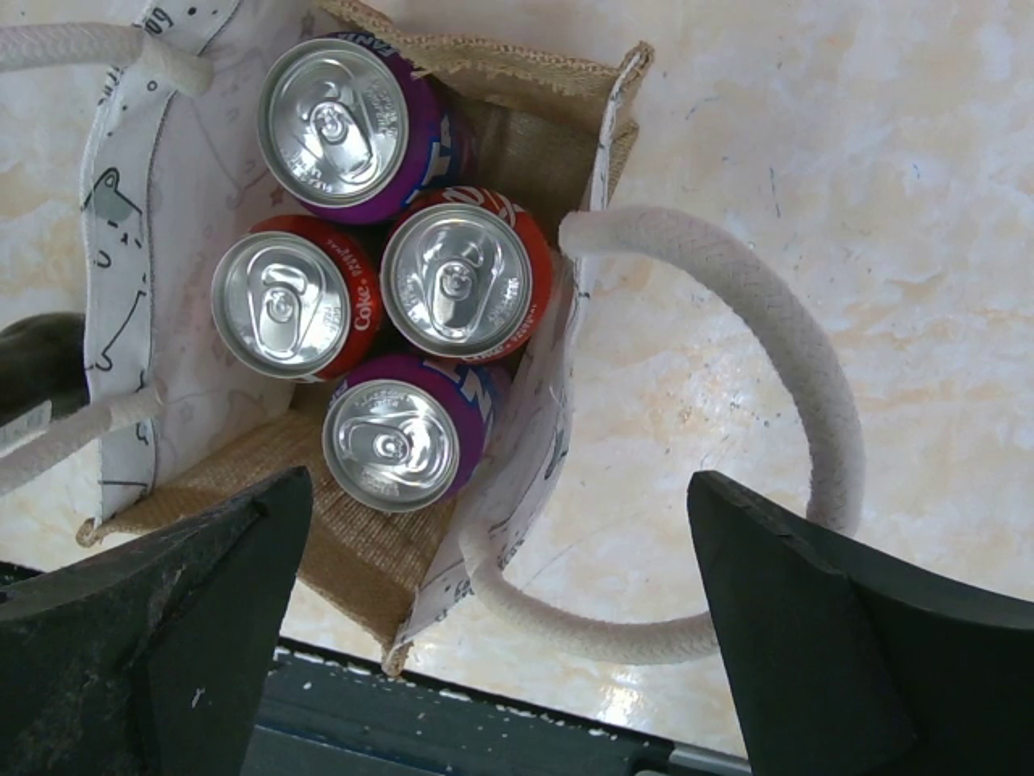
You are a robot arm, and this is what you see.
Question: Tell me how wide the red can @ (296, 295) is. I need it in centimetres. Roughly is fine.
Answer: 6 centimetres

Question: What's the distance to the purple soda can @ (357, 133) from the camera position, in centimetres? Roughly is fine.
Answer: 21 centimetres

